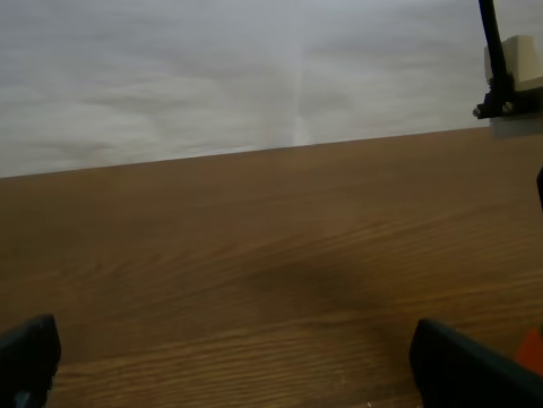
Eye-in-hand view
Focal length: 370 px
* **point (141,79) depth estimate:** 55.0 centimetres
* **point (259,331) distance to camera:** 31.4 centimetres
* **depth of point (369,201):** 51.9 centimetres
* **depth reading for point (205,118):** 61.3 centimetres
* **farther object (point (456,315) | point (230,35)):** point (230,35)
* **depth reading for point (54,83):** 51.3 centimetres
